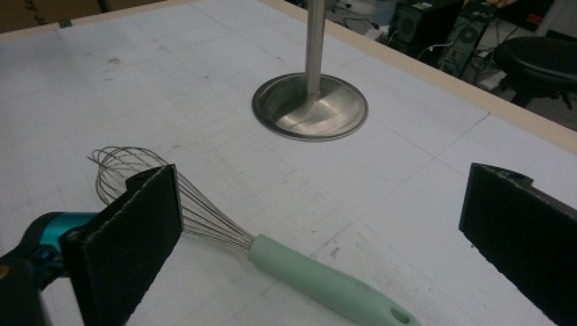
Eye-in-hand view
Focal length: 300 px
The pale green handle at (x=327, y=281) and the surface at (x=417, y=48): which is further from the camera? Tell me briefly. The surface at (x=417, y=48) is the farther one.
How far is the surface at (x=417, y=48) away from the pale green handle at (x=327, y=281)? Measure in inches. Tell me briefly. Looks like 69.9 inches.
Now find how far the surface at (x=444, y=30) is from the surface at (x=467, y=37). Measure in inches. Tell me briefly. Around 6.5 inches.
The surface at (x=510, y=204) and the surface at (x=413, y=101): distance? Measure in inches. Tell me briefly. Approximately 13.7 inches.
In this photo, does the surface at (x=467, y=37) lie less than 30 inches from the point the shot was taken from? No.
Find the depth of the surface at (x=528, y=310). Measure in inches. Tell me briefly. The depth is 8.2 inches.
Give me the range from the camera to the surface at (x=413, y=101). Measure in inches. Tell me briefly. Roughly 15.4 inches from the viewpoint.
